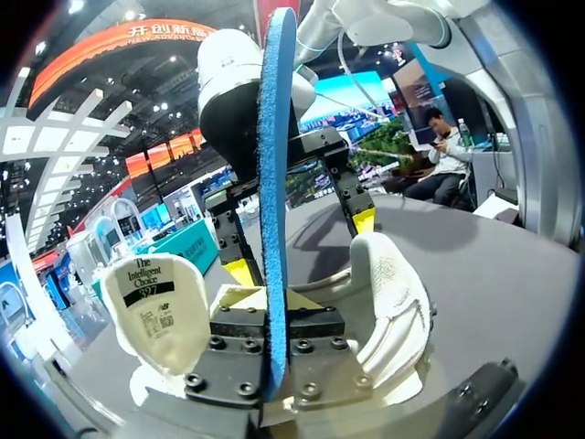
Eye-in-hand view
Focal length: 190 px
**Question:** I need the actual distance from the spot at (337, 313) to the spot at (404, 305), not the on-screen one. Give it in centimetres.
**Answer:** 3.7

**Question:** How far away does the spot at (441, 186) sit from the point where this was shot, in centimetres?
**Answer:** 109.7

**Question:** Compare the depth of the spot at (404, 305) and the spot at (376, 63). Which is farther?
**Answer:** spot at (376, 63)

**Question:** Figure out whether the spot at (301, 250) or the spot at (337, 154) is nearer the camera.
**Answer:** spot at (337, 154)

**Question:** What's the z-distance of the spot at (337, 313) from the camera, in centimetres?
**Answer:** 8.1

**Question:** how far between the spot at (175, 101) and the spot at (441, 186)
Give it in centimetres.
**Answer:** 671.4

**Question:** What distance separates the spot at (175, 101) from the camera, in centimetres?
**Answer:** 454.2

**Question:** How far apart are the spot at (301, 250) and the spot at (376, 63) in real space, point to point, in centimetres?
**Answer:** 685.1

